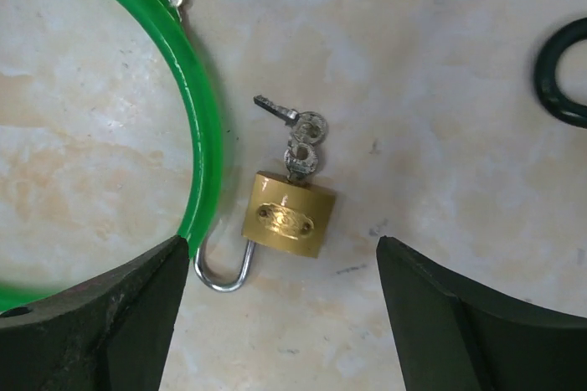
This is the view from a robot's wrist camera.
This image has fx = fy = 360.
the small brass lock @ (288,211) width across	36 mm
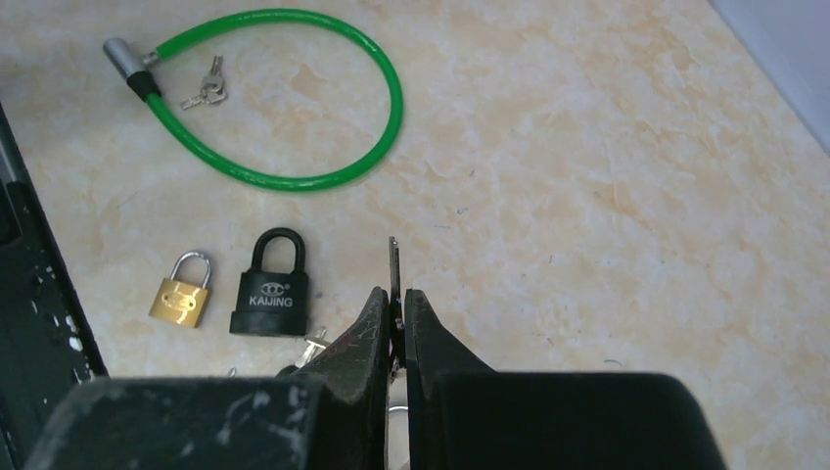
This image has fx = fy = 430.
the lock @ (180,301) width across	36 mm
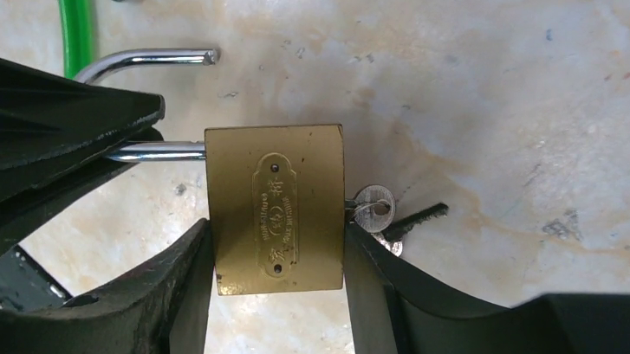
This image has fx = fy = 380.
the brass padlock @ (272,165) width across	48 mm
